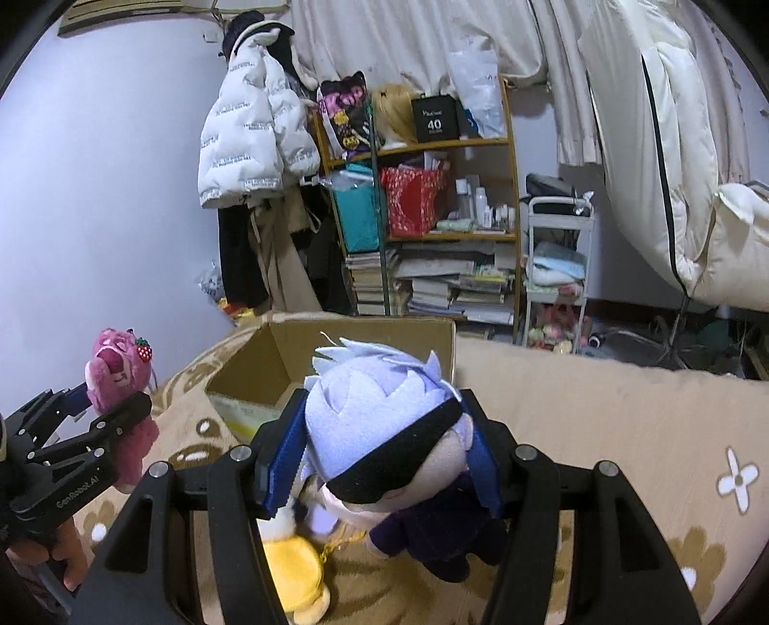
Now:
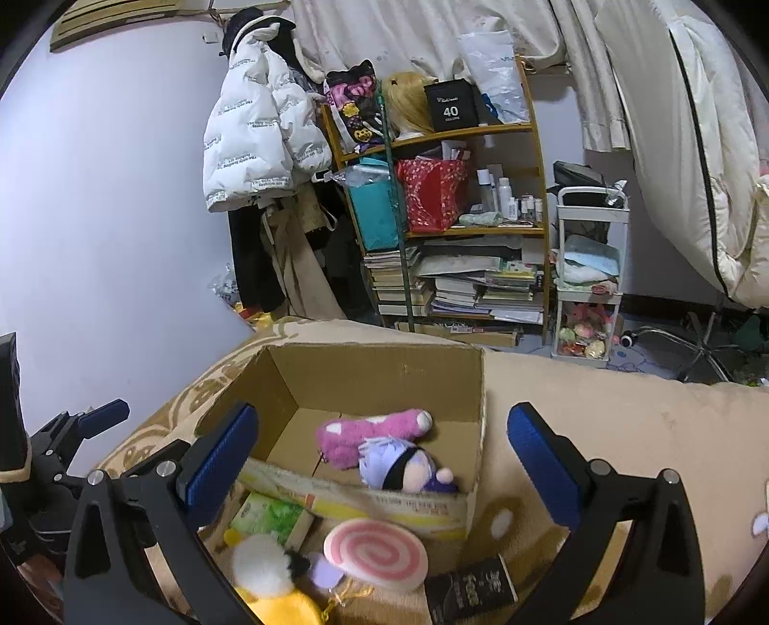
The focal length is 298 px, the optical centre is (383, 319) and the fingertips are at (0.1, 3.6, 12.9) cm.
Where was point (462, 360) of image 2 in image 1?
[436, 333]
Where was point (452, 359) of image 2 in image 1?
[429, 332]
